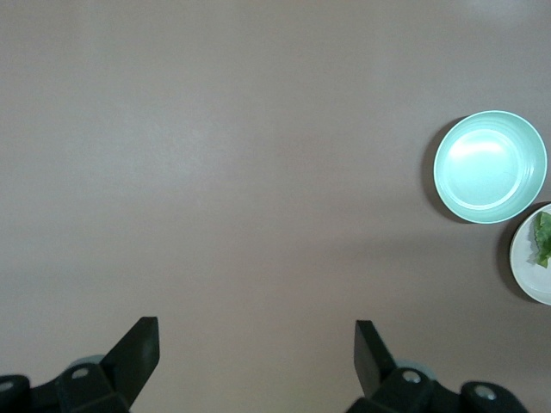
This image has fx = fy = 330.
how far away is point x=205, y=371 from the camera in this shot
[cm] ~66.6 cm.
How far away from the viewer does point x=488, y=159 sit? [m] ~0.602 m.
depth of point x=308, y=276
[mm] ~640 mm.
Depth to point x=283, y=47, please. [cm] ~59.0 cm.
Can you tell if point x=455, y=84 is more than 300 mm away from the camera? Yes.
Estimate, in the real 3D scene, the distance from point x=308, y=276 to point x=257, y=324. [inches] ~5.5 in.
